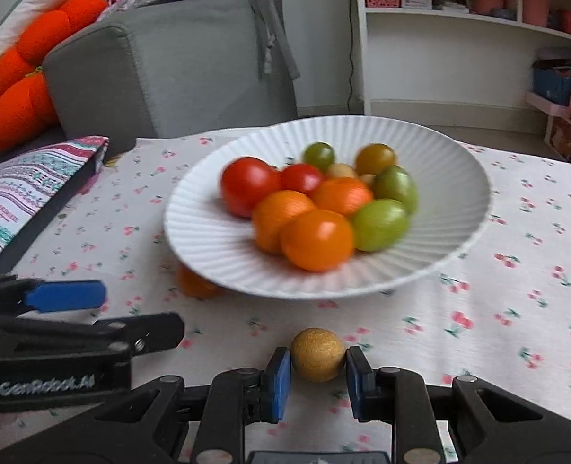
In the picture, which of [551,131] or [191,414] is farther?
[551,131]

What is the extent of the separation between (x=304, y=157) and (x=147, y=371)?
187 millimetres

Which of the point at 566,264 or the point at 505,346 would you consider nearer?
the point at 505,346

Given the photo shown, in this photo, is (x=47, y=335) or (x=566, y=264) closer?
(x=47, y=335)

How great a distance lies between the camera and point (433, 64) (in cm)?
108.5

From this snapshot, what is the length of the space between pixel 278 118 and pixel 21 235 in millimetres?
784

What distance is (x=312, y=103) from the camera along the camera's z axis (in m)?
1.223

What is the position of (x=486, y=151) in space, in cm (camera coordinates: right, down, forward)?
(19.8, -8.7, 30.7)

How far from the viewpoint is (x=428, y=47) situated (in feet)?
3.434

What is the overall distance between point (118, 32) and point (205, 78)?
208 mm

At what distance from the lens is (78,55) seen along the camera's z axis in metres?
0.378

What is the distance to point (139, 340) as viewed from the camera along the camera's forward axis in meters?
0.135

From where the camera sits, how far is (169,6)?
1.421 ft

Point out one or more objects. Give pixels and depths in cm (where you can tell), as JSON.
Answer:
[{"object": "small round brown fruit", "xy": [318, 354], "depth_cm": 13.1}, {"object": "patterned cushion", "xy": [4, 199]}, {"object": "white ribbed plate", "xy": [207, 237], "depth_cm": 21.2}]

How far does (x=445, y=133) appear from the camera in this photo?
1.147 meters

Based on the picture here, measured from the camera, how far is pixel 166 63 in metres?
0.440

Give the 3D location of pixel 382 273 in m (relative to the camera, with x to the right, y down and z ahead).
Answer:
(0.044, 0.019, 0.157)

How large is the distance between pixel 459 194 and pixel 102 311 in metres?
0.256
